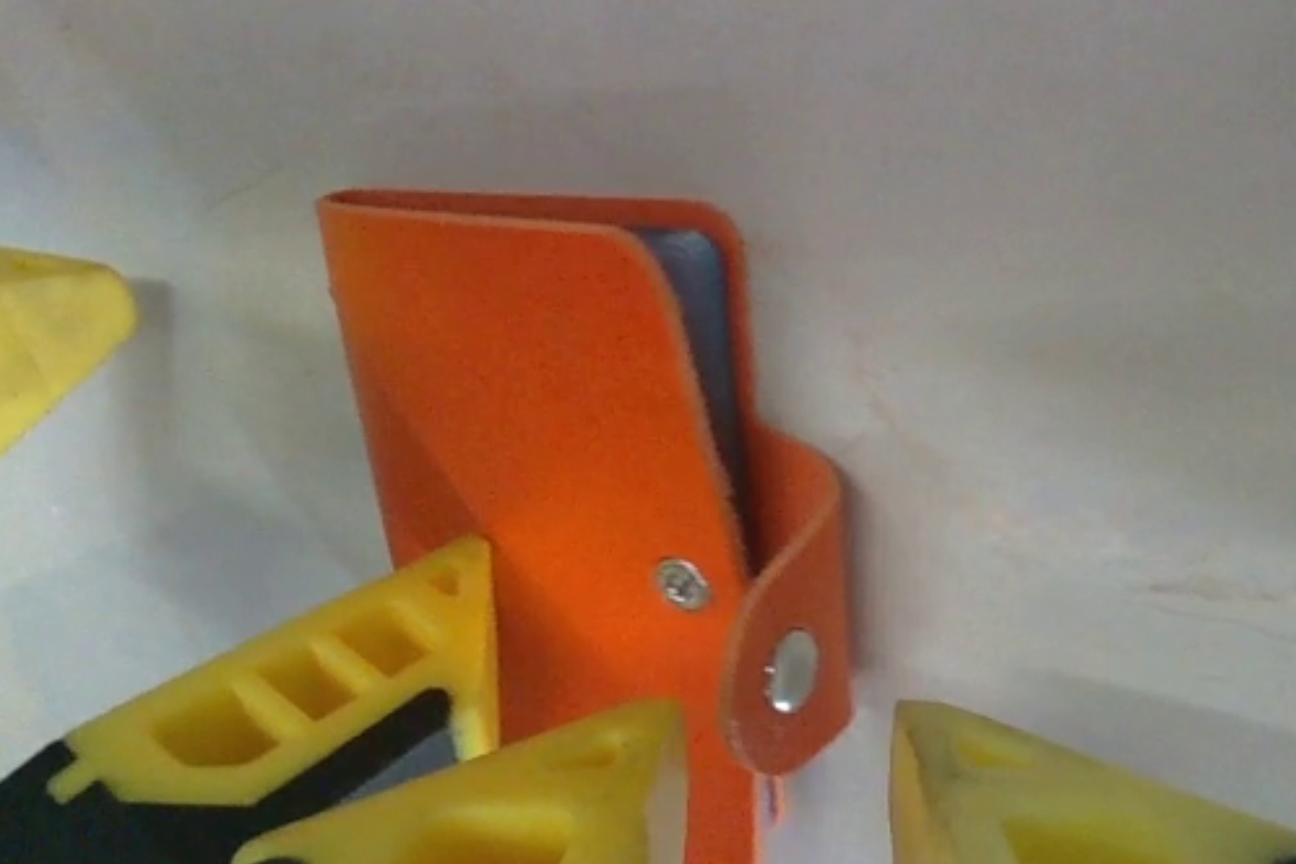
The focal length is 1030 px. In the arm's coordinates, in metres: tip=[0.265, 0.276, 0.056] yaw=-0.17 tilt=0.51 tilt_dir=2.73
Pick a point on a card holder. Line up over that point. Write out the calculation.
Card holder: pixel (526, 383)
Spot straight below the gripper: (950, 547)
Offset right in the image ~ -0.055 m
Offset up in the image ~ 0.017 m
Image right, in the arm's axes = (cos(yaw), sin(yaw)) = (cos(-0.17), sin(-0.17)) = (0.986, -0.169)
Image up, in the arm's axes = (-sin(yaw), cos(yaw)) = (0.169, 0.986)
Move = offset right * image right + offset up * image up = -0.055 * (0.986, -0.169) + 0.017 * (0.169, 0.986) = (-0.051, 0.026) m
Target = tip + move = (0.265, 0.276) + (-0.051, 0.026) = (0.214, 0.302) m
Length of the move = sqrt((-0.051)**2 + 0.026**2) = 0.057 m
Lined up before moving (within 0.02 m)? 0.057 >= 0.02, so no
